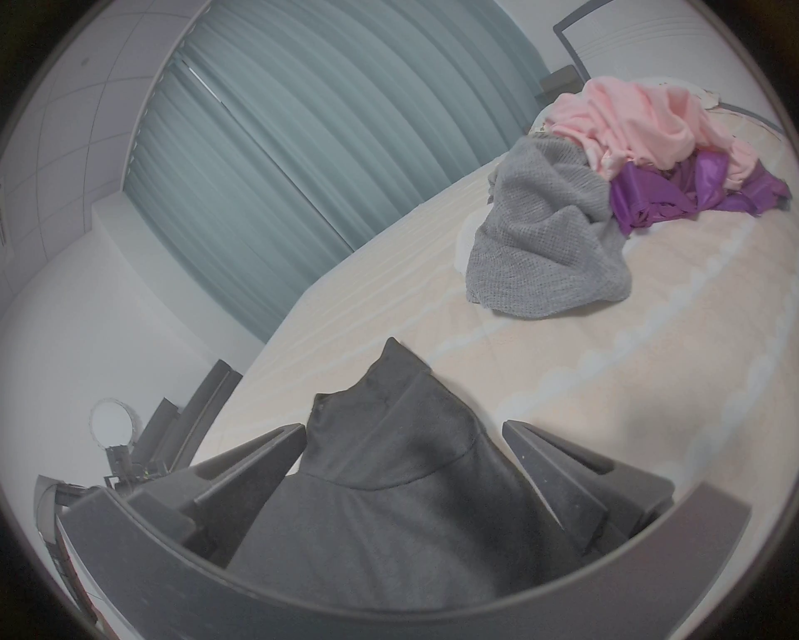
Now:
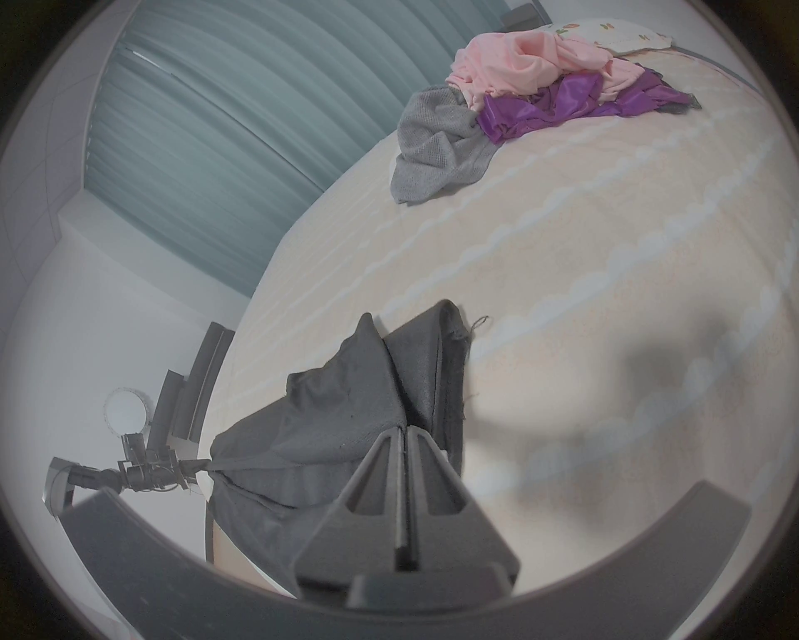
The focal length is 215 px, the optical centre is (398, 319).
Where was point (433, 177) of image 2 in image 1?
[560, 282]
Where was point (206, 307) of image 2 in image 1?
[217, 343]
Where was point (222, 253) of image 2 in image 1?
[243, 293]
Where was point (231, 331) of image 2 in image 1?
[238, 374]
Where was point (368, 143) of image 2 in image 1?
[405, 207]
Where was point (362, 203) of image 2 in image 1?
[407, 283]
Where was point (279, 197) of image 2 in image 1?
[309, 249]
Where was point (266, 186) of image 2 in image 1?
[297, 235]
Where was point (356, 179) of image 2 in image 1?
[395, 246]
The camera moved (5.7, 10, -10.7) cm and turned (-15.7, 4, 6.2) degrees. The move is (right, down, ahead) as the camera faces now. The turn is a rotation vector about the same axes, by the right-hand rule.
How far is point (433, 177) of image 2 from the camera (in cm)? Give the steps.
Match in image 1: (560, 282)
Lens distortion: too large to triangulate
Depth ≈ 23.0 cm
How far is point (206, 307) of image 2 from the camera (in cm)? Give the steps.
Match in image 1: (217, 343)
Lens distortion: too large to triangulate
Depth ≈ 189.1 cm
